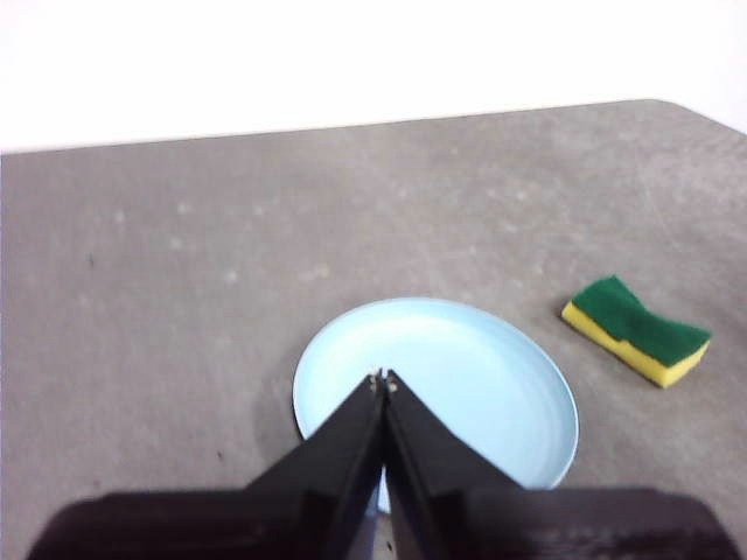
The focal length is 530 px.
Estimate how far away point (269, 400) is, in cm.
39.0
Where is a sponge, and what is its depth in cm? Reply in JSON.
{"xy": [662, 349], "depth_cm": 43.0}
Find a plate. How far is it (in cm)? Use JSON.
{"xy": [475, 370], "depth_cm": 42.5}
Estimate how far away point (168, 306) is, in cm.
46.1
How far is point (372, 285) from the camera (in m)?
0.51
